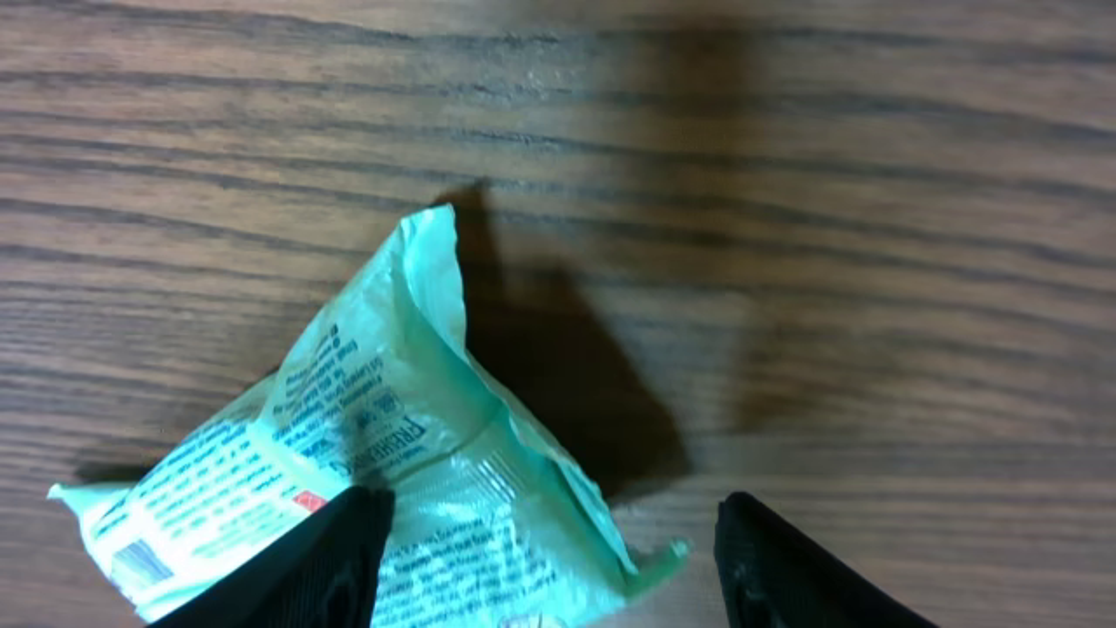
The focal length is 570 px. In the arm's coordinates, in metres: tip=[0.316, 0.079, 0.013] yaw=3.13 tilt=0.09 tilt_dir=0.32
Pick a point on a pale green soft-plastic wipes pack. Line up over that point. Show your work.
Pale green soft-plastic wipes pack: at (381, 410)
Going straight down, the gripper lands at: (551, 519)
Gap right in the picture ≈ -0.026 m
Gap up in the picture ≈ 0.021 m
Picture right, in the arm's axes = (cos(yaw), sin(yaw)) = (cos(3.13), sin(3.13)) = (-1.000, 0.012)
Picture up, in the arm's axes = (-sin(yaw), cos(yaw)) = (-0.012, -1.000)
Move = gap right × picture right + gap up × picture up = -0.026 × (-1.000, 0.012) + 0.021 × (-0.012, -1.000) = (0.026, -0.021) m
New position = tip + move = (0.316, 0.079) + (0.026, -0.021) = (0.342, 0.058) m
Distance to move = √(0.026² + (-0.021)²) = 0.033 m
Lined up before the move (within 0.02 m)? 0.033 ≥ 0.02, so no
